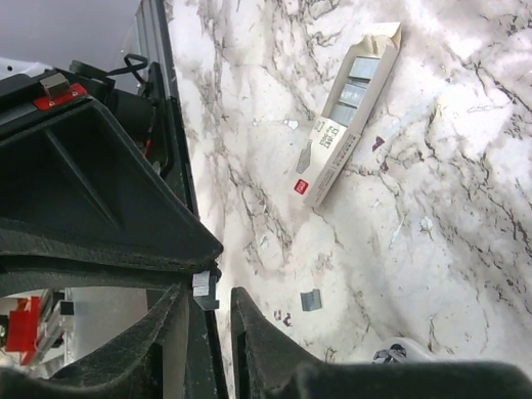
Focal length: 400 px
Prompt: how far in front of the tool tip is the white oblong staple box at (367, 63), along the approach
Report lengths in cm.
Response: 16.6 cm

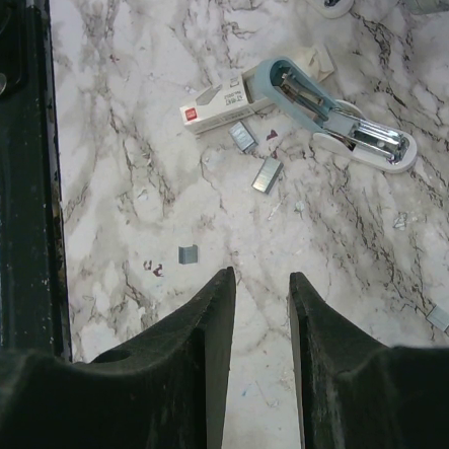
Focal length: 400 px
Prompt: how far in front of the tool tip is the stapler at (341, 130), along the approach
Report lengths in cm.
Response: 13.6 cm

